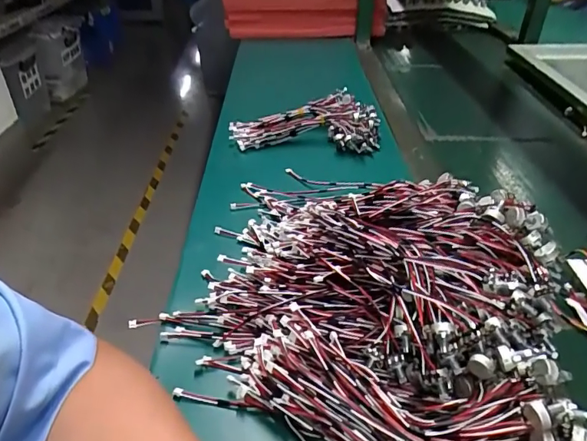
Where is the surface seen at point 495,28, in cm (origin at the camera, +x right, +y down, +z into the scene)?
(58.7, -55.9, 135.3)

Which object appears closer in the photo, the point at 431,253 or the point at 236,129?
the point at 431,253

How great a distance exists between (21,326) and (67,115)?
203.8cm

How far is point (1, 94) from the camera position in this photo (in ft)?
5.529

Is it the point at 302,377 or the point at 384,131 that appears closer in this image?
the point at 302,377

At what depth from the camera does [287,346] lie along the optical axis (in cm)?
37.6

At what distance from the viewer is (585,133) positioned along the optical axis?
791 mm

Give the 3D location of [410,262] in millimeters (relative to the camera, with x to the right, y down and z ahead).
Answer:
(88, 31, 347)

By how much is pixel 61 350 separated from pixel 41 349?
0.046ft

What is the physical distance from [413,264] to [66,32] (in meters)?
2.306

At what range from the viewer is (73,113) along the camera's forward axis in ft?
6.958

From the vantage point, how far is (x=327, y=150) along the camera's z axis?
714 millimetres

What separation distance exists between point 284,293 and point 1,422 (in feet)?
0.745

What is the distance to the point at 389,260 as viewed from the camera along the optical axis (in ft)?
1.190

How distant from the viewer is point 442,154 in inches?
29.21

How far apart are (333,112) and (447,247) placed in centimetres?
42.5

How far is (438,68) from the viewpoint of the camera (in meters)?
1.060

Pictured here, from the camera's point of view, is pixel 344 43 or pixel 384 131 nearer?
pixel 384 131

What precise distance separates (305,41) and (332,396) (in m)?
0.937

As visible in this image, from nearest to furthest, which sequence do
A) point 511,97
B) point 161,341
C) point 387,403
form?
point 387,403 → point 161,341 → point 511,97

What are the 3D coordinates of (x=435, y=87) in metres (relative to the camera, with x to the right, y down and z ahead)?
(0.341, -0.320, 1.116)

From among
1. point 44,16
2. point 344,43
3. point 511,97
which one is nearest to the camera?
point 511,97

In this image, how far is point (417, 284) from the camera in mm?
338
